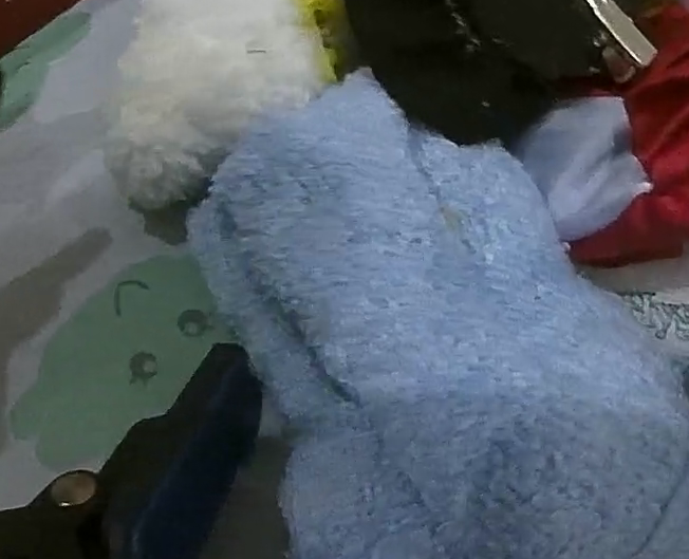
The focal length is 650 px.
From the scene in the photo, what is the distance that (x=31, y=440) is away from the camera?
12.7 centimetres

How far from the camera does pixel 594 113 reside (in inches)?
4.22

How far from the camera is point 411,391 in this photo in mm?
87

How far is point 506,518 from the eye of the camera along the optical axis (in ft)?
0.244

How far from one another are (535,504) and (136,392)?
86 mm

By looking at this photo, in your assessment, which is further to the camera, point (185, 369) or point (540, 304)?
point (185, 369)

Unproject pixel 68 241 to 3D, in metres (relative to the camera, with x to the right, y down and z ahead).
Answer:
(-0.068, -0.007, 0.151)

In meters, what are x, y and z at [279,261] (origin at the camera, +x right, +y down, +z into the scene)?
(-0.010, -0.003, 0.102)

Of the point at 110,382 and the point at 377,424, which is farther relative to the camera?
the point at 110,382

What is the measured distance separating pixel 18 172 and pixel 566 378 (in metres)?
0.152

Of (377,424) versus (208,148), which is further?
(208,148)

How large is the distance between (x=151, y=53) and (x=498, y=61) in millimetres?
67

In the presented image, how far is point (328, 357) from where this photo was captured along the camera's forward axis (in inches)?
3.73

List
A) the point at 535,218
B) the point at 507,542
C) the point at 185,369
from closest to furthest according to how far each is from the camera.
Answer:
the point at 507,542
the point at 535,218
the point at 185,369

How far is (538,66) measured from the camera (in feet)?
0.348

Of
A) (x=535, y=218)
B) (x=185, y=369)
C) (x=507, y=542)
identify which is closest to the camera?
(x=507, y=542)

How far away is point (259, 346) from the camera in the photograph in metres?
0.113

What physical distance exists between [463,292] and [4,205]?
132mm

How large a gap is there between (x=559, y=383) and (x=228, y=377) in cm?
5.2

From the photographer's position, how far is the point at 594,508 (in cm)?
7.1

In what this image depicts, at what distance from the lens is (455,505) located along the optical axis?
79 mm

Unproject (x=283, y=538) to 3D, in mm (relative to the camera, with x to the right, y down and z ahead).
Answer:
(-12, 46, 111)

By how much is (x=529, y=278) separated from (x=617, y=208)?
1.8 centimetres
